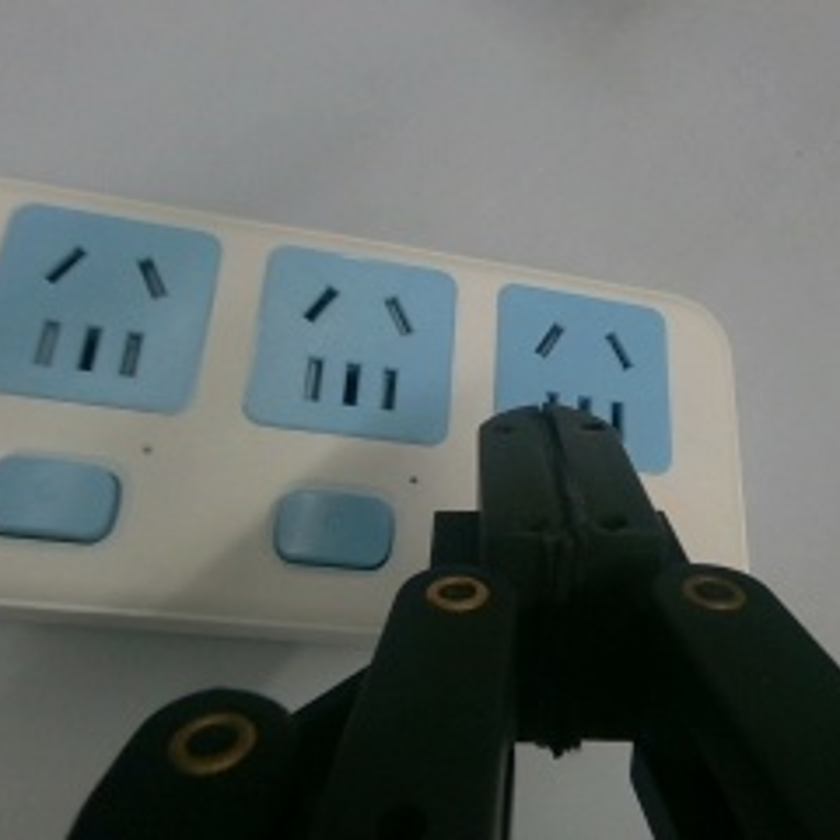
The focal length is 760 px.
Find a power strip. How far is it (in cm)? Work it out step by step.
Position in the image: (106, 411)
Endpoints: (220, 629), (254, 224)
Size in the image = sqrt((254 - 220)^2 + (629 - 224)^2) = 406 px
Physical size ≈ 6.9 cm
Distance from the camera = focal length * physical size / size in the image = 760 * 6.9 / 406 = 12.9 cm
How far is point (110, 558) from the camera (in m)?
0.112
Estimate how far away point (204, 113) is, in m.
0.176
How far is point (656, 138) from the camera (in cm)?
20.6
